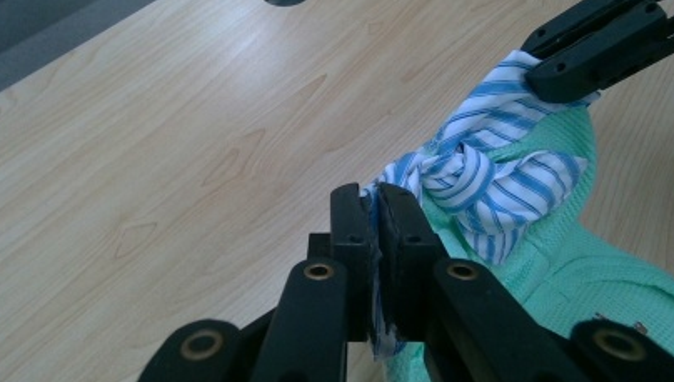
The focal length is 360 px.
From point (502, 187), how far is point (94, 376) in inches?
8.82

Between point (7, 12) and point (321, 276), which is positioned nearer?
point (321, 276)

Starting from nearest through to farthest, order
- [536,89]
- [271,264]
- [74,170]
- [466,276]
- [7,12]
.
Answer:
[466,276], [536,89], [271,264], [74,170], [7,12]

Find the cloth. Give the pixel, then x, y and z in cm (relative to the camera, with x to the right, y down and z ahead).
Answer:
[479,182], at (5.0, -0.3, 12.8)

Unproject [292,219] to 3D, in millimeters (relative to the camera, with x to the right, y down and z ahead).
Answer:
(-29, 18, 235)

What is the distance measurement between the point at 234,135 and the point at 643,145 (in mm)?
301

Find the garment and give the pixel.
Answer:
(554, 269)

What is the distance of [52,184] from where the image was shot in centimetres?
24.5

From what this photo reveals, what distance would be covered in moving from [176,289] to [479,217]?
0.17 meters

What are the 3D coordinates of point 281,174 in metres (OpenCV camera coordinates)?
(-0.039, -0.012, 0.252)

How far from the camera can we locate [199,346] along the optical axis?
56 millimetres

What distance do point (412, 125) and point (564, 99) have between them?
0.14m

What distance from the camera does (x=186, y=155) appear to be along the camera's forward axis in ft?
0.84

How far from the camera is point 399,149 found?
0.26 metres

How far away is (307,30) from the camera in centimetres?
32.1

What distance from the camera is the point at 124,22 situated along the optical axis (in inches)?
12.76

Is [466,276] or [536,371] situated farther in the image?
[466,276]

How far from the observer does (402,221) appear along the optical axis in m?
0.08

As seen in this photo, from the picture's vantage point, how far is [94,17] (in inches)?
46.15
